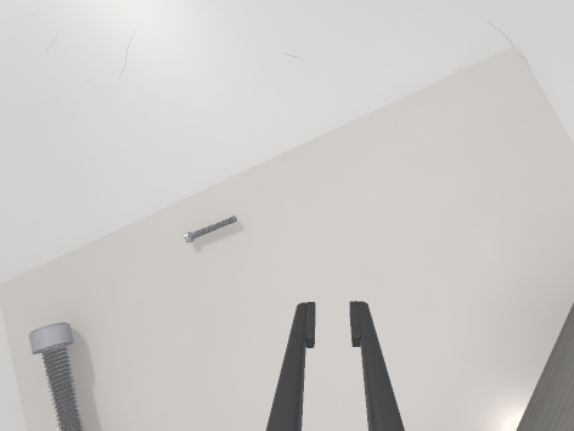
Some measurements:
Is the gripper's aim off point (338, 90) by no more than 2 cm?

No.

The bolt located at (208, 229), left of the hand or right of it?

left

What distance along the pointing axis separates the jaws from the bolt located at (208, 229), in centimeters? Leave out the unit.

6.0

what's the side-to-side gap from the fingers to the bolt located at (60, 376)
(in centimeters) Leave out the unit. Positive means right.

-12.0

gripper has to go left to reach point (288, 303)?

Yes.

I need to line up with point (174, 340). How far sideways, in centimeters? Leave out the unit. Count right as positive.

-7.1

